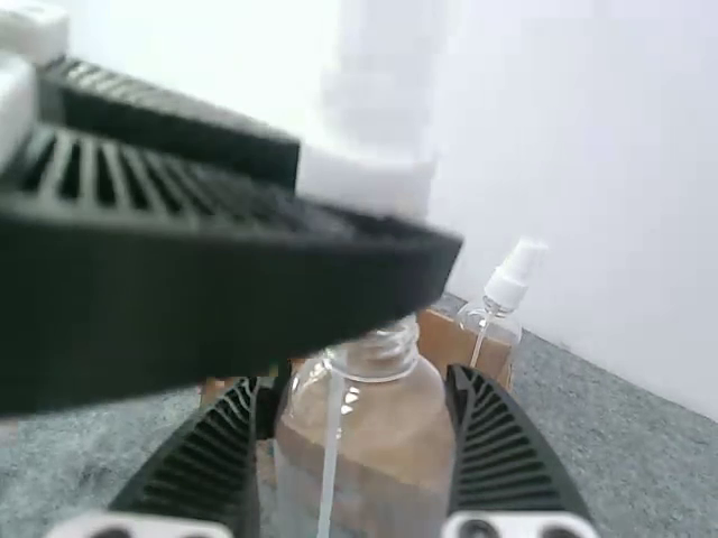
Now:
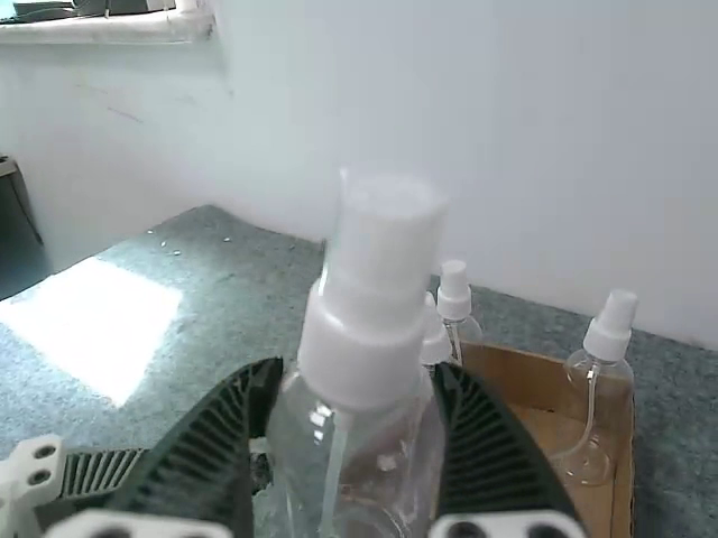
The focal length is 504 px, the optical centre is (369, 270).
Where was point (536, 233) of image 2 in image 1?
[444, 215]
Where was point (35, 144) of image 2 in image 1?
out of view
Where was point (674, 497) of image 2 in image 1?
hidden
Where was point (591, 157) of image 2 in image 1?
[514, 147]
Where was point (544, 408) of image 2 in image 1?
hidden
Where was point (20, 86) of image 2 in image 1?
out of view
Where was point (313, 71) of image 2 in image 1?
out of view
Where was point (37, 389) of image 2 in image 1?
out of view
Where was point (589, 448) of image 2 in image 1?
hidden
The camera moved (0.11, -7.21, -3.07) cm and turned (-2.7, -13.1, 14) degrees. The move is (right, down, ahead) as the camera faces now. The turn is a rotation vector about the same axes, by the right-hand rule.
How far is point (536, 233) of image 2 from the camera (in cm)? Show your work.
Same point in image 1: (444, 215)
Lens distortion: small
Without the rotation = (444, 215) rotated by (2.7, 13.1, -14) degrees = (548, 155)
Disparity in y = 155 - 233 = -78 px
Pixels from centre = 155 - 270 = -115 px
Depth = (focal length * move down - pixels from centre * move ahead) / disparity = (504 * (-7.21) - (-115) * (-3.07)) / (-78) = (-3633.84 - 353.05) / (-78) = -3986.89 / (-78) = 51.1 cm
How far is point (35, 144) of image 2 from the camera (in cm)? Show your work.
Same point in image 1: out of view, so can't triangulate
Estimated depth ≈ 93.2 cm
